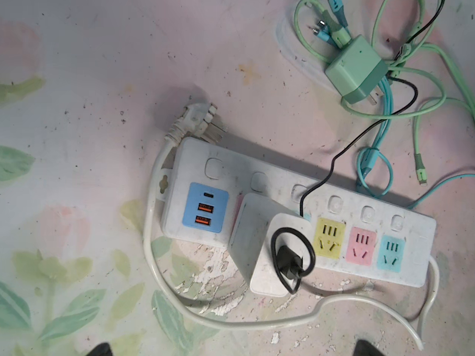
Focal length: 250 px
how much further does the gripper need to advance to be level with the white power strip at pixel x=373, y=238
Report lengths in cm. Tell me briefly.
Roughly 16.2 centimetres ahead of the tips.
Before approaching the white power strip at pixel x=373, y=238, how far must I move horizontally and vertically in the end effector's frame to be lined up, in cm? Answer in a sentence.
Move the gripper 15.3 centimetres right and 6.2 centimetres down.
